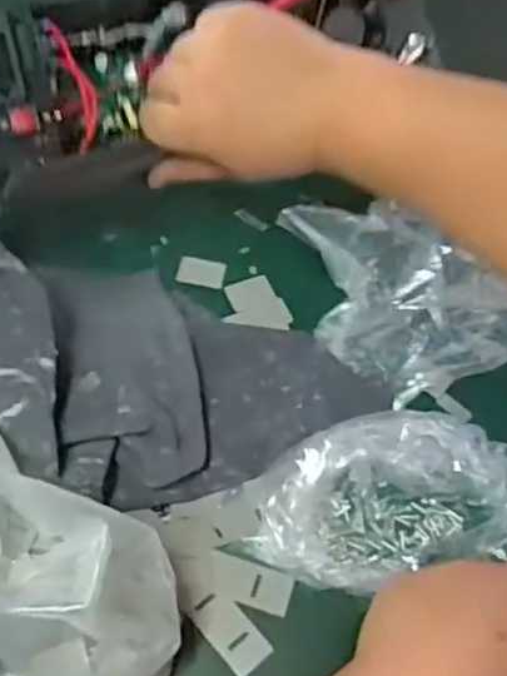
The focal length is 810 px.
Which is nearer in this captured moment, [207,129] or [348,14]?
[207,129]

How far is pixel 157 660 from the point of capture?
399 millimetres

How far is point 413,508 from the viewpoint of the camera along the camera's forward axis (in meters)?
0.517

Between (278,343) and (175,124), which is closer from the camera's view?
(175,124)

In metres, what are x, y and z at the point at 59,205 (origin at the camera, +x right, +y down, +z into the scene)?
(-0.142, -0.096, 0.599)

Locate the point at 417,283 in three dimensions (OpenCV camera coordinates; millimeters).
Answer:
(100, -33, 504)

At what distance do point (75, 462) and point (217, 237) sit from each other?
302mm

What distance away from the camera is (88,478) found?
455 mm

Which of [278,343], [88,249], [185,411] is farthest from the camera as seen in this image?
[88,249]

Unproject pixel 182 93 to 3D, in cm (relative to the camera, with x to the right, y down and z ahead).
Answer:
(-4.0, -13.5, 46.0)

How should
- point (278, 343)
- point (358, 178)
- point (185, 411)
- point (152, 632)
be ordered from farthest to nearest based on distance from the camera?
point (278, 343) → point (185, 411) → point (358, 178) → point (152, 632)

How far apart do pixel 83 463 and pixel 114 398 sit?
44mm

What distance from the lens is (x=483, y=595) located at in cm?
44.8

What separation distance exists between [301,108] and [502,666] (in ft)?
1.029

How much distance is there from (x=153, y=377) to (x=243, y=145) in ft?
0.485

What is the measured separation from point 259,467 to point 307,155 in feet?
0.629

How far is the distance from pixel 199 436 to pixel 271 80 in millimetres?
212

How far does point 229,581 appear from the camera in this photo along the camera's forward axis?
47.6 cm

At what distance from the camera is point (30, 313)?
18.80 inches

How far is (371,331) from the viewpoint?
0.585 meters

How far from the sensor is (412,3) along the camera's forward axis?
1371mm

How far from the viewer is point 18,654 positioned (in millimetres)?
353

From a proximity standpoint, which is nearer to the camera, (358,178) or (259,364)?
(358,178)
